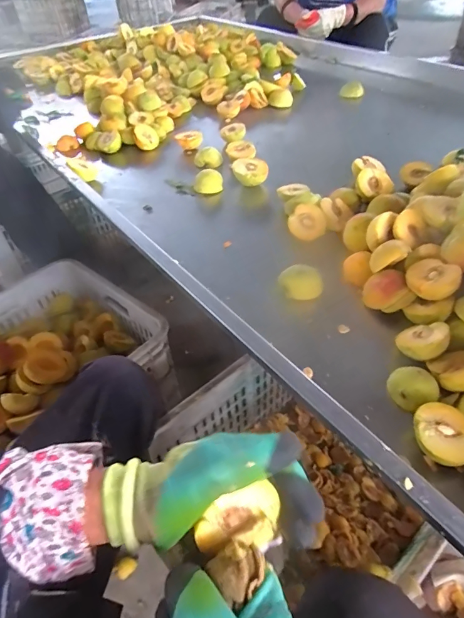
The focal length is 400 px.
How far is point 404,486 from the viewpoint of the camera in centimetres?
33.6

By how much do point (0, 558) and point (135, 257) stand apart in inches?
48.15

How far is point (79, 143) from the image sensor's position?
3.335 feet

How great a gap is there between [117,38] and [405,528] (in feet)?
6.028

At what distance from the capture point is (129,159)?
100.3cm

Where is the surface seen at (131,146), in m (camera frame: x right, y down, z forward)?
(-0.253, -0.409, 1.000)

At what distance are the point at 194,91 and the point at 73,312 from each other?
76.8cm

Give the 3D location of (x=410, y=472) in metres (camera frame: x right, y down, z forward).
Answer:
(0.154, 0.141, 0.343)

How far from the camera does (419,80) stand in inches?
47.38

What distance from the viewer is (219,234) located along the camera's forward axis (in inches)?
27.72

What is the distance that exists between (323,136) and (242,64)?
613 millimetres

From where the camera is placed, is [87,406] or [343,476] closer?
[87,406]

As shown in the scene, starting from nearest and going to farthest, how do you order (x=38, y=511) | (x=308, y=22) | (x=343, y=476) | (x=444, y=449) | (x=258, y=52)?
(x=38, y=511) < (x=444, y=449) < (x=343, y=476) < (x=258, y=52) < (x=308, y=22)

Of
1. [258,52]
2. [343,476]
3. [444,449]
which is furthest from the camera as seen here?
[258,52]

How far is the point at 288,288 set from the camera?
58.2 centimetres

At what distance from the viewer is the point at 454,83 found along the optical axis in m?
1.198

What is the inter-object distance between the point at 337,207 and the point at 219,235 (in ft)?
0.679

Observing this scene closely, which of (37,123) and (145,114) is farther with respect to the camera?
(37,123)

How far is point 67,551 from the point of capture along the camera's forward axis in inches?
10.91

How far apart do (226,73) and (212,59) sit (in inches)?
2.58

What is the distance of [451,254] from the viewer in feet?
1.687

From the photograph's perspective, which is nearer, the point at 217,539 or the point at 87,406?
the point at 217,539

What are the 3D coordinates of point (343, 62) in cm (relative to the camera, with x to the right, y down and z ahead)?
(40.5, -89.7, 144.8)
